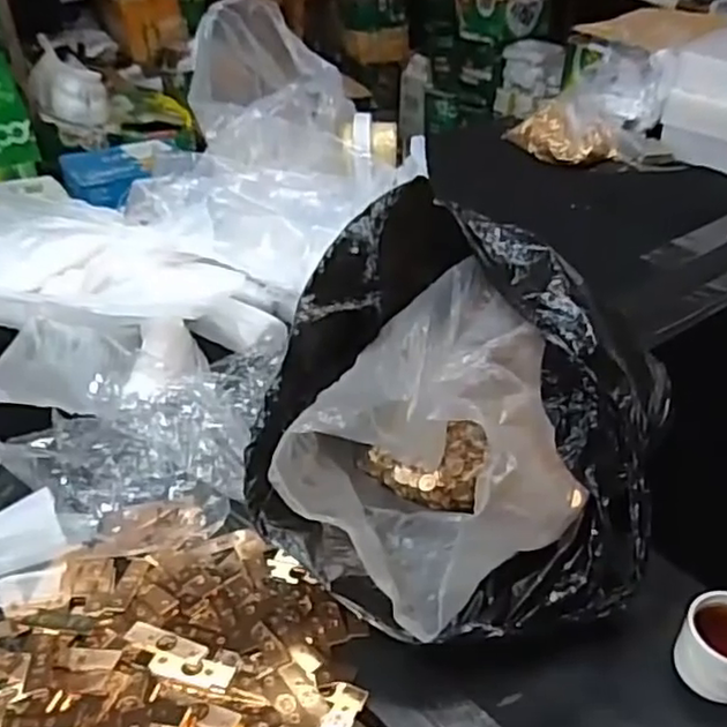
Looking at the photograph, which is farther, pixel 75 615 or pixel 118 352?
pixel 118 352

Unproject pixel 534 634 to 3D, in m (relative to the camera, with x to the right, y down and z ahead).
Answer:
(0.122, 0.192, 0.481)

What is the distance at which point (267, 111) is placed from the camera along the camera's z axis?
1.003 metres

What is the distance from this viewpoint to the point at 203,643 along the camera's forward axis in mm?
510

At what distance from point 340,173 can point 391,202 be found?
1.222 ft

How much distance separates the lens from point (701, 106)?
4.194 feet

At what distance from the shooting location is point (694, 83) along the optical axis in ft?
4.208

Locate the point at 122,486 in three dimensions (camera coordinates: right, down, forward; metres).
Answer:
(-0.204, 0.110, 0.639)

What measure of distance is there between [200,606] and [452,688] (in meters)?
0.199

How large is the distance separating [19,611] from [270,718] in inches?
8.46

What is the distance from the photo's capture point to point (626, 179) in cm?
127.2

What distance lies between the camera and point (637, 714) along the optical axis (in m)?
0.452

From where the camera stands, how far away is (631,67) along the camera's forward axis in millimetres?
1365

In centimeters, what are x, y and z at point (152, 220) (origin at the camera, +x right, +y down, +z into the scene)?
(-24.1, -16.0, 90.6)

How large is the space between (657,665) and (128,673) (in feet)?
1.218

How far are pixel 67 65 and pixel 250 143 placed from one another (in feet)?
3.864

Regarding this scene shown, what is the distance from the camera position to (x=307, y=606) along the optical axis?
0.541 m

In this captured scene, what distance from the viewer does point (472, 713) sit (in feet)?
1.520

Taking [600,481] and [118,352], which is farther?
[118,352]

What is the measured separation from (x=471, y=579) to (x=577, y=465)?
0.388ft
